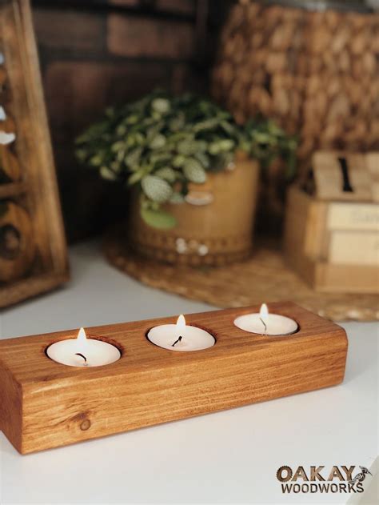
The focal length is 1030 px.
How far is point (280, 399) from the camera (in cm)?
62.4
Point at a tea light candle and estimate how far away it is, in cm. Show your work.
Position in the image: (83, 351)
Edges: (46, 350), (120, 353)
Size in the image = √((120 − 46)² + (353 − 350)²) = 74 px
Real size ≈ 4.2 cm
Distance = focal length × real size / size in the image = 1030 × 4.2 / 74 = 58.5 cm
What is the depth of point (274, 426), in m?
0.598
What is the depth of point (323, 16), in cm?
87.2
